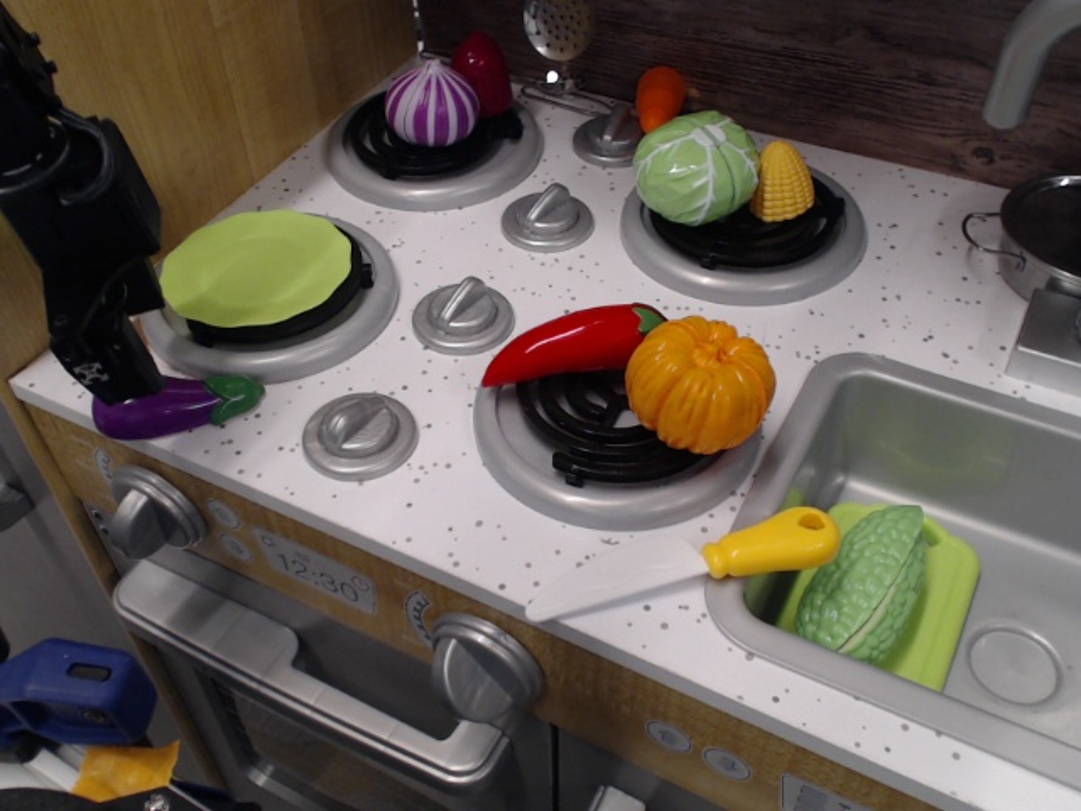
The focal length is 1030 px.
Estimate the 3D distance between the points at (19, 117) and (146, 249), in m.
0.066
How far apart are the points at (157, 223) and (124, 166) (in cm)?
3.1
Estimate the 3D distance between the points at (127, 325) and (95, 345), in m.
0.015
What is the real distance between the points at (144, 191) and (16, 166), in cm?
4.9
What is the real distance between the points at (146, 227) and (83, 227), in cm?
2.2
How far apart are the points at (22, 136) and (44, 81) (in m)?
0.021
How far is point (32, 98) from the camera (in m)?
0.367
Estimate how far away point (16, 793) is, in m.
0.265
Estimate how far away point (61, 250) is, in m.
0.396
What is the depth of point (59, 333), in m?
0.380
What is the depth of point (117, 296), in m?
0.470
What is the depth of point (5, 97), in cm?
35.1
